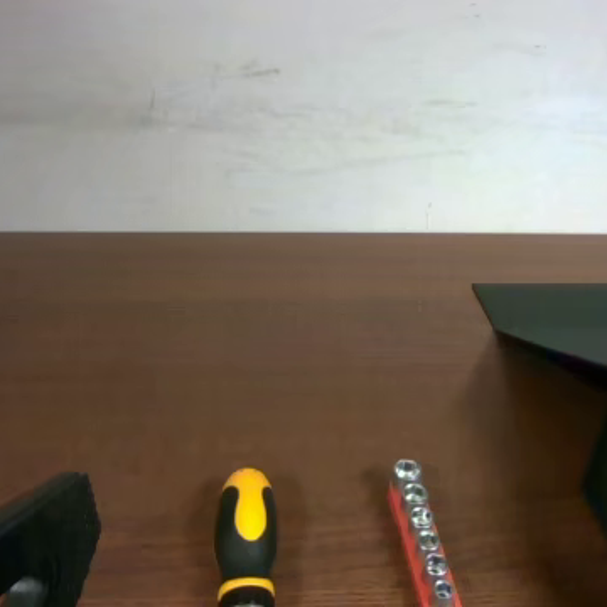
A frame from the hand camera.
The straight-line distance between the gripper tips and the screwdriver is 177 mm.
